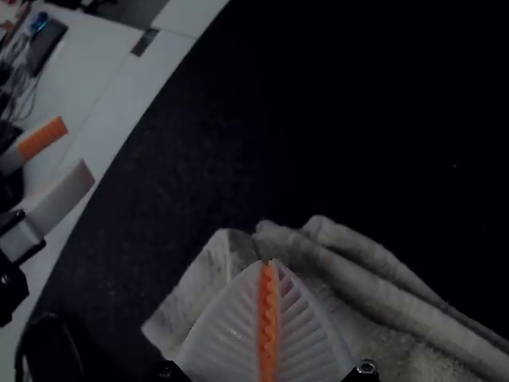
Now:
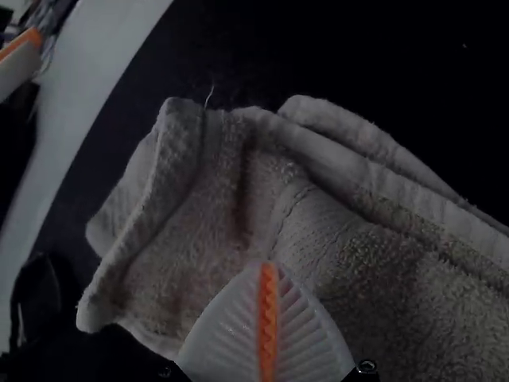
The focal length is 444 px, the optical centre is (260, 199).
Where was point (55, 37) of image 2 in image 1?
[35, 79]
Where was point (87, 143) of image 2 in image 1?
[89, 212]
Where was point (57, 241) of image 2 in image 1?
[65, 303]
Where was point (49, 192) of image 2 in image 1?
[47, 250]
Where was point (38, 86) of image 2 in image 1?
[21, 131]
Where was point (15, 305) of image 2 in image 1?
[20, 356]
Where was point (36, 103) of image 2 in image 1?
hidden
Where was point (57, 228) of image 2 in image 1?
[63, 291]
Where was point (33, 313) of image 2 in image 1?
[41, 366]
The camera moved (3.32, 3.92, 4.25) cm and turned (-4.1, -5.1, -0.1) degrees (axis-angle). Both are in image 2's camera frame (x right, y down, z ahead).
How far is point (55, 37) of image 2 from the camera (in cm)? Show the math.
In image 1: (35, 79)
Lens distortion: too large to triangulate
Depth ≈ 98.9 cm
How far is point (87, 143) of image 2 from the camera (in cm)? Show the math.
In image 1: (89, 212)
Lens distortion: too large to triangulate
Depth ≈ 42.4 cm
